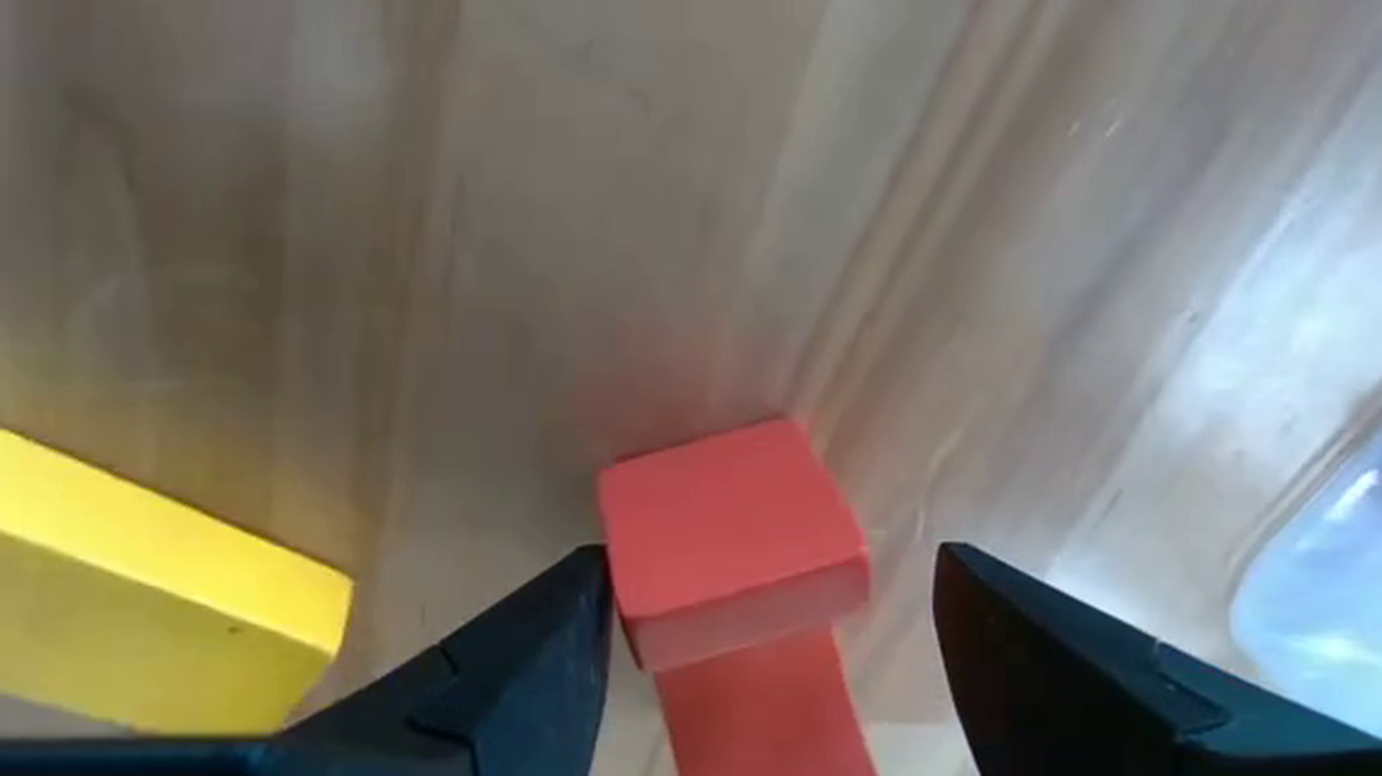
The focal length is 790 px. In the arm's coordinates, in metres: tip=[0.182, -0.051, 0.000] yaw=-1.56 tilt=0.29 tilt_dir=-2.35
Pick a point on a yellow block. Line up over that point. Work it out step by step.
Yellow block: at (111, 599)
Where the gripper would land: (751, 501)
Gap right in the image ≈ -0.082 m
Gap up in the image ≈ 0.009 m (measured parallel to the ground, though from here the point appears below the landing spot)
Image right, in the arm's axes = (cos(yaw), sin(yaw)) = (cos(-1.56), sin(-1.56)) = (0.011, -1.000)
Image up, in the arm's axes = (-sin(yaw), cos(yaw)) = (1.000, 0.011)
Move = gap right * image right + gap up * image up = -0.082 * (0.011, -1.000) + 0.009 * (1.000, 0.011) = (0.008, 0.082) m
Target = tip + move = (0.182, -0.051) + (0.008, 0.082) = (0.190, 0.031) m
Distance to move = sqrt(0.008^2 + 0.082^2) = 0.082 m
Lined up before moving (within 0.02 m)? 0.082 >= 0.02, so no
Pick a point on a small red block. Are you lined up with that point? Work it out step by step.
Small red block: at (731, 538)
Where the gripper would land: (751, 501)
Gap right in the image ≈ -0.009 m
Gap up in the image ≈ 0.012 m (measured parallel to the ground, though from here the point appears below the landing spot)
Image right, in the arm's axes = (cos(yaw), sin(yaw)) = (cos(-1.56), sin(-1.56)) = (0.011, -1.000)
Image up, in the arm's axes = (-sin(yaw), cos(yaw)) = (1.000, 0.011)
Move = gap right * image right + gap up * image up = -0.009 * (0.011, -1.000) + 0.012 * (1.000, 0.011) = (0.012, 0.009) m
Target = tip + move = (0.182, -0.051) + (0.012, 0.009) = (0.194, -0.042) m
Distance to move = sqrt(0.012^2 + 0.009^2) = 0.015 m
Lined up (within 0.02 m)? 0.015 < 0.02, so yes
